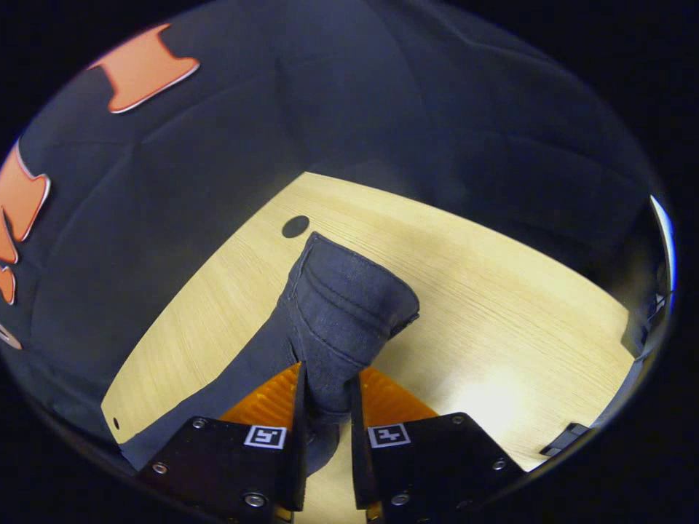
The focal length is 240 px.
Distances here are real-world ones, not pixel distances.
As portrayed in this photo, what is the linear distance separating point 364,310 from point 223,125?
410mm

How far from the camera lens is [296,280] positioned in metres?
0.163

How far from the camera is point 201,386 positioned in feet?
0.809

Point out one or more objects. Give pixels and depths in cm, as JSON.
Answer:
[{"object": "table", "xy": [496, 306], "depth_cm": 21.6}]

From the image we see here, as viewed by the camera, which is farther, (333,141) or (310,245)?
(333,141)

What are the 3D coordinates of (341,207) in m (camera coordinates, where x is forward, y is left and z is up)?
(0.396, 0.013, 0.108)

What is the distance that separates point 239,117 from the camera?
307 millimetres

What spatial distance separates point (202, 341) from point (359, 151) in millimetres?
592

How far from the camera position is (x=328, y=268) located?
0.510ft

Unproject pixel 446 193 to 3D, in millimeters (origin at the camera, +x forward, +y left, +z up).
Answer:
(642, -300, 236)

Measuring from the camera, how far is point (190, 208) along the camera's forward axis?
0.348 metres

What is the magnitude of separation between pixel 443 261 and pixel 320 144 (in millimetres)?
420

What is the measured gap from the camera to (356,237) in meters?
0.339

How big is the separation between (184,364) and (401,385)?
0.340 meters

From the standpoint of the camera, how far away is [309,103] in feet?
1.272

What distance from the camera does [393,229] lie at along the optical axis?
0.329 metres

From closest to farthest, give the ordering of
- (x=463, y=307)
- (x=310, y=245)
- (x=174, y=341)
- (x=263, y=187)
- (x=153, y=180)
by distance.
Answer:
(x=310, y=245), (x=463, y=307), (x=153, y=180), (x=174, y=341), (x=263, y=187)

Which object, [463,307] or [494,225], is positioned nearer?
[463,307]
